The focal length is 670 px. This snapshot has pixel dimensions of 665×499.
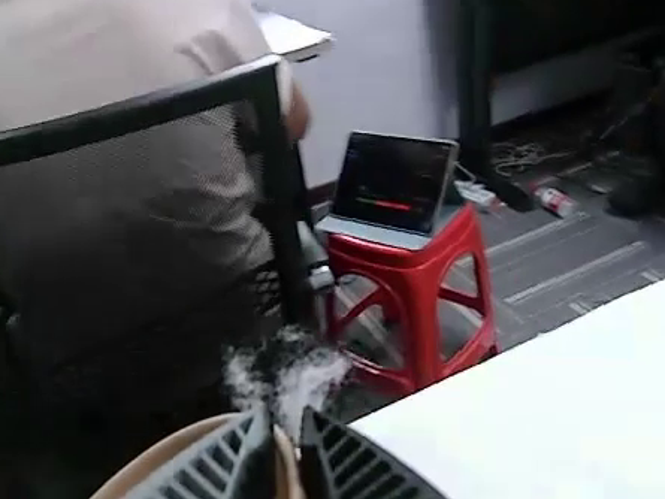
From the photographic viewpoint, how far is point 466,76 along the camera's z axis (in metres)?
2.25

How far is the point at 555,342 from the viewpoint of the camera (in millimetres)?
609

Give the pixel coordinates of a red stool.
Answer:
[414,286]

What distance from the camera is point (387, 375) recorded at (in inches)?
57.22

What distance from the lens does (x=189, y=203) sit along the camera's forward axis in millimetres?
723

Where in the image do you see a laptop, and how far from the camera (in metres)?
(393,190), 1.389 metres

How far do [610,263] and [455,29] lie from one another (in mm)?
899

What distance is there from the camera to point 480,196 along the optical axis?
229.7cm

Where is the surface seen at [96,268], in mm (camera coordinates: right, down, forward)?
(-257, 20, 731)

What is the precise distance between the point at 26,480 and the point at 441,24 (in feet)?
6.06

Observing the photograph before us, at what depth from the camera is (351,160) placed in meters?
1.44

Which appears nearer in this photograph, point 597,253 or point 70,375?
point 70,375

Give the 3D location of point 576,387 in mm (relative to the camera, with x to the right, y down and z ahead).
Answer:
(202, 115, 561)

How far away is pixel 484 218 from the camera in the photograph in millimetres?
2219

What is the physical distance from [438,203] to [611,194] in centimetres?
107.1

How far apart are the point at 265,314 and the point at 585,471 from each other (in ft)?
1.57

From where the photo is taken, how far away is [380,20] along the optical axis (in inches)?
83.36

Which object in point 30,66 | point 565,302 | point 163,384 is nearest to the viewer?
point 30,66

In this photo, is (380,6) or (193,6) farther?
(380,6)
